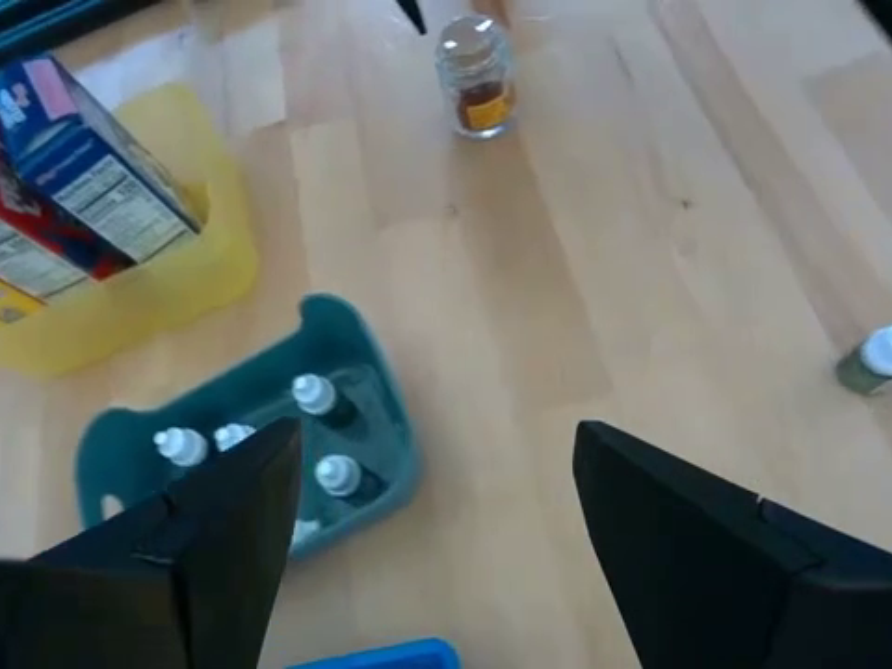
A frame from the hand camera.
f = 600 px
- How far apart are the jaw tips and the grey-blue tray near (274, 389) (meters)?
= 0.219
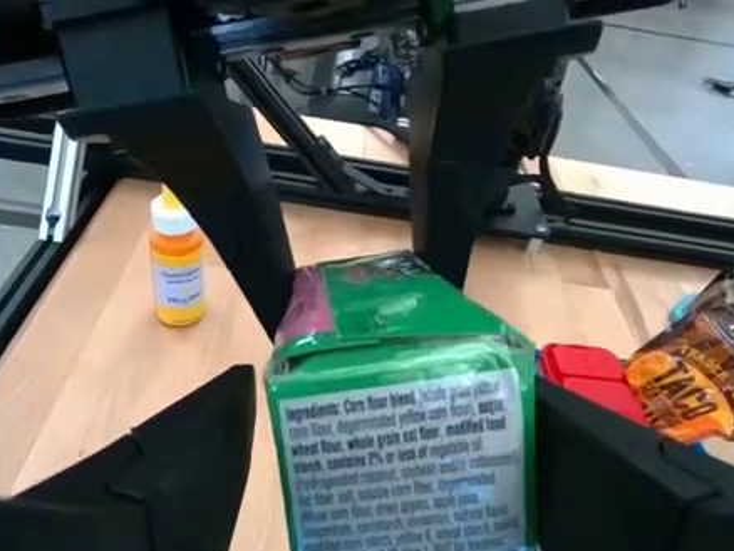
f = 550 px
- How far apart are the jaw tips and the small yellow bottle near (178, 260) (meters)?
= 0.271
